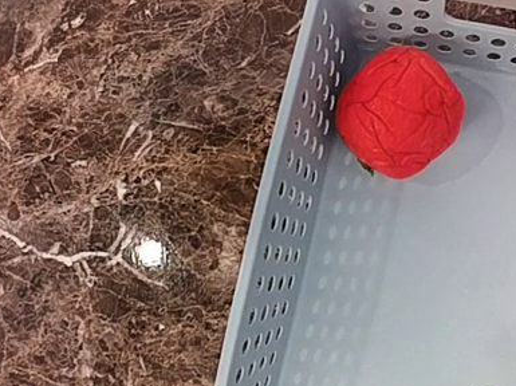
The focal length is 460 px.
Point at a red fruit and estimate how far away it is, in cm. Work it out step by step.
Pixel: (400, 113)
Edge pixels: (354, 152), (445, 72)
Span in pixels = sqrt((445 - 354)^2 + (152 - 72)^2) = 121 px
Real span: about 6.0 cm
Depth = focal length * real span / span in pixels = 460 * 6.0 / 121 = 22.8 cm
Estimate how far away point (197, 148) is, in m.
0.303
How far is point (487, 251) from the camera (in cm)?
24.1
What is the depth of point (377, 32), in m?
0.251
